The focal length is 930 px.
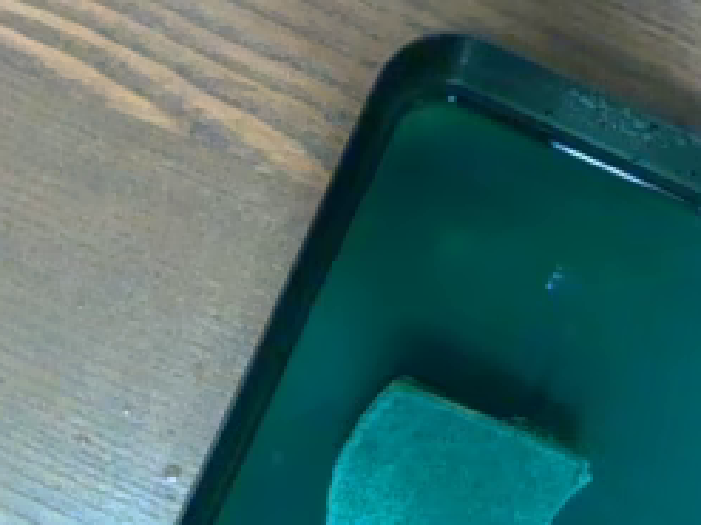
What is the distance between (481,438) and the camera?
0.883ft

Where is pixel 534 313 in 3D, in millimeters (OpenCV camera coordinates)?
(61, 17, 299)

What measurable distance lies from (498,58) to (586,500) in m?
0.14

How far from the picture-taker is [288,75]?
1.031 ft

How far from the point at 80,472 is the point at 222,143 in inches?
4.45

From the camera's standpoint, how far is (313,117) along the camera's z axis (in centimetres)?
31.2

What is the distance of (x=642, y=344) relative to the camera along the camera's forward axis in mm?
298

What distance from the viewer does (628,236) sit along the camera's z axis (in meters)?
0.30

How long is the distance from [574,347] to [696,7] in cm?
13.4

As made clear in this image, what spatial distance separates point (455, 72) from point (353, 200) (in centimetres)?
5.1

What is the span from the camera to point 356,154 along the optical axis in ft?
0.93

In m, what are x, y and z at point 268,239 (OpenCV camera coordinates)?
(-0.026, -0.007, 0.304)

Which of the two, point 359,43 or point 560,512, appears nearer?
point 560,512

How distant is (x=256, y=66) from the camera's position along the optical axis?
1.032ft

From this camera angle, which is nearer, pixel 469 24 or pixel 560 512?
pixel 560 512

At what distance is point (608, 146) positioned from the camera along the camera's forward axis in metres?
0.30

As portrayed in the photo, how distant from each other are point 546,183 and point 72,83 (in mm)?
160

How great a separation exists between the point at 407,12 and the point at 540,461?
158 millimetres

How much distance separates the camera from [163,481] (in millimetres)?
289

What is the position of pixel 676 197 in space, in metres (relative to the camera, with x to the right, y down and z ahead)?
(0.111, -0.022, 0.305)
